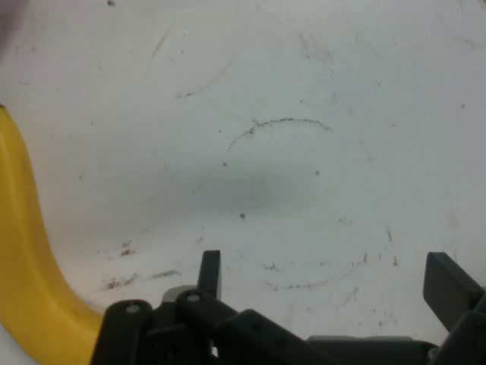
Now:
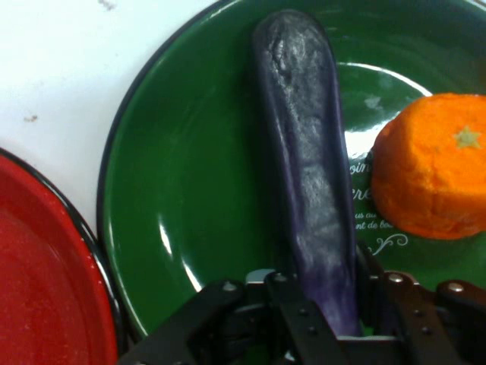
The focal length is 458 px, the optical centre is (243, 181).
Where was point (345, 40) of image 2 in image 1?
out of view
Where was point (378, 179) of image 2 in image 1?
out of view
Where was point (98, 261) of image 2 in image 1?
out of view
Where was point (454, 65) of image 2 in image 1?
out of view
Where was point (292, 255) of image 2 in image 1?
out of view
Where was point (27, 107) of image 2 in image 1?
out of view
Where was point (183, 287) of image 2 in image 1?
out of view
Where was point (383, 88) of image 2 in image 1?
out of view
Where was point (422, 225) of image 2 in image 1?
out of view
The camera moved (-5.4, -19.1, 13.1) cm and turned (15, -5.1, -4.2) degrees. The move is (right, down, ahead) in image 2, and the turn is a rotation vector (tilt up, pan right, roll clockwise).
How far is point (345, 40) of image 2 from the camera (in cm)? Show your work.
Match in image 1: out of view, so can't triangulate
Depth ≈ 23.9 cm
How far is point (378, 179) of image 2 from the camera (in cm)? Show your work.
Match in image 1: out of view, so can't triangulate
Depth ≈ 21.0 cm
